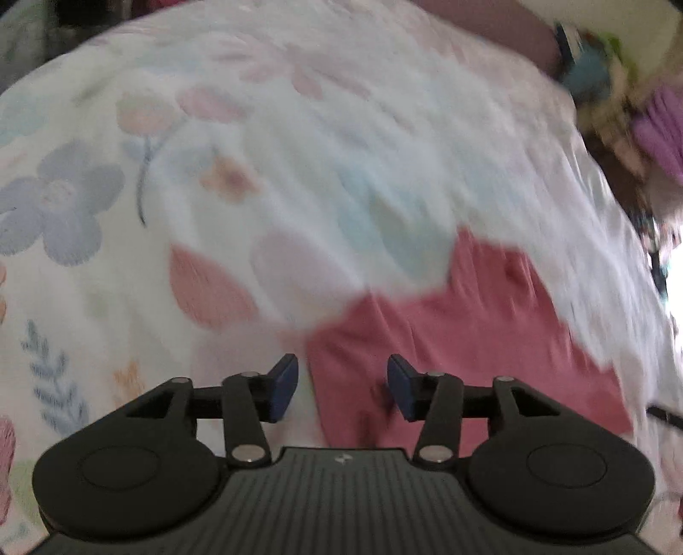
[INFO] camera range to the spot at pixel 597,377: 13.4 in
[INFO] the spot at pixel 224,80 z-depth: 17.0 in
[INFO] the spot at pixel 224,80 to the spot at pixel 275,68 dist: 5.3 in
[INFO] camera-to-spot at pixel 98,150 distance: 10.9 in
[INFO] the spot at pixel 540,63 distance from viewpoint: 46.4 in
